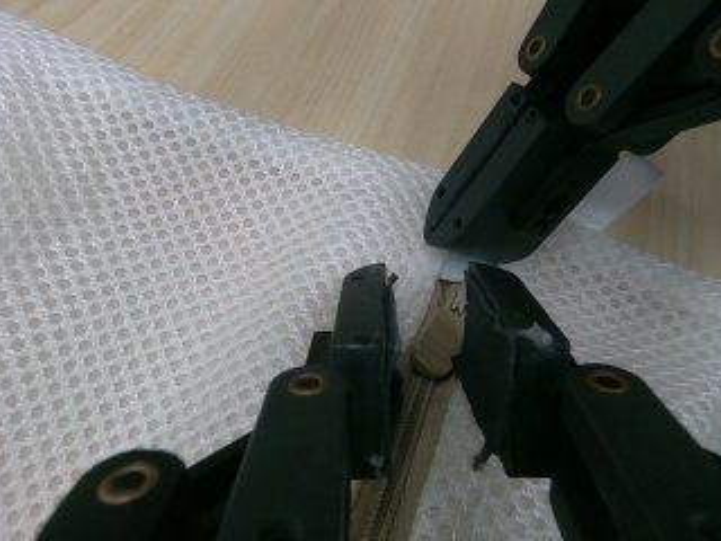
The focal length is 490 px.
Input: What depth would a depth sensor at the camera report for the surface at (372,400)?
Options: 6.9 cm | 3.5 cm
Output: 6.9 cm
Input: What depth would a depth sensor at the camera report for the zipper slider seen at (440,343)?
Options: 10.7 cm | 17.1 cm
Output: 10.7 cm
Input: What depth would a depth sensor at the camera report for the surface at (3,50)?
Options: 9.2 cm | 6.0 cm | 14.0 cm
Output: 14.0 cm
